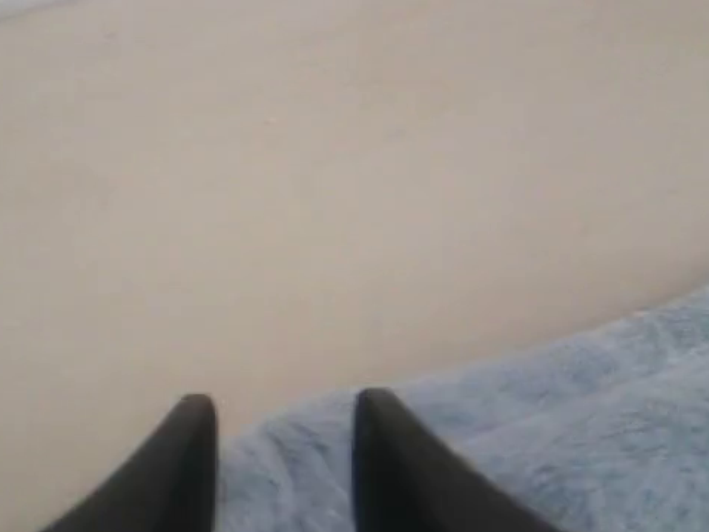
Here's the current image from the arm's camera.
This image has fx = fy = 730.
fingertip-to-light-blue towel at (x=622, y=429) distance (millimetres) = 134
